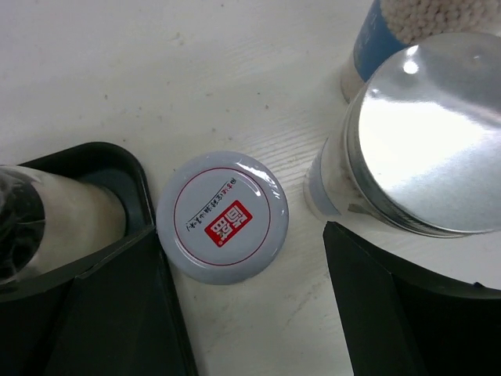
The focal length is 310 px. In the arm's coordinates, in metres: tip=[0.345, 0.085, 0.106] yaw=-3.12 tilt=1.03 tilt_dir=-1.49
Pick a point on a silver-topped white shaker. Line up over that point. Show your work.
Silver-topped white shaker: at (426, 132)
Going straight down, the gripper lands at: (241, 230)
Offset right in the picture ≈ 0.061 m
Offset up in the picture ≈ 0.024 m
Picture right, in the arm's axes = (cos(yaw), sin(yaw)) = (cos(-3.12), sin(-3.12)) = (-1.000, -0.022)
Picture up, in the arm's axes = (-sin(yaw), cos(yaw)) = (0.022, -1.000)
Move = offset right × picture right + offset up × picture up = 0.061 × (-1.000, -0.022) + 0.024 × (0.022, -1.000) = (-0.060, -0.025) m
Target = tip + move = (0.345, 0.085) + (-0.060, -0.025) = (0.285, 0.060) m
Distance to move = √((-0.060)² + (-0.025)²) = 0.065 m
Lined up before moving (within 0.02 m)? 0.065 ≥ 0.02, so no
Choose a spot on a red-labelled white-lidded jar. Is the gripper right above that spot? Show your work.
Red-labelled white-lidded jar: at (222, 215)
Going straight down, the gripper lands at: (241, 230)
Offset right in the picture ≈ -0.007 m
Offset up in the picture ≈ 0.006 m
Picture right, in the arm's axes = (cos(yaw), sin(yaw)) = (cos(-3.12), sin(-3.12)) = (-1.000, -0.022)
Picture up, in the arm's axes = (-sin(yaw), cos(yaw)) = (0.022, -1.000)
Move = offset right × picture right + offset up × picture up = -0.007 × (-1.000, -0.022) + 0.006 × (0.022, -1.000) = (0.007, -0.006) m
Target = tip + move = (0.345, 0.085) + (0.007, -0.006) = (0.352, 0.079) m
Distance to move = √(0.007² + (-0.006)²) = 0.009 m
Lined up (within 0.02 m)? 0.009 < 0.02, so yes
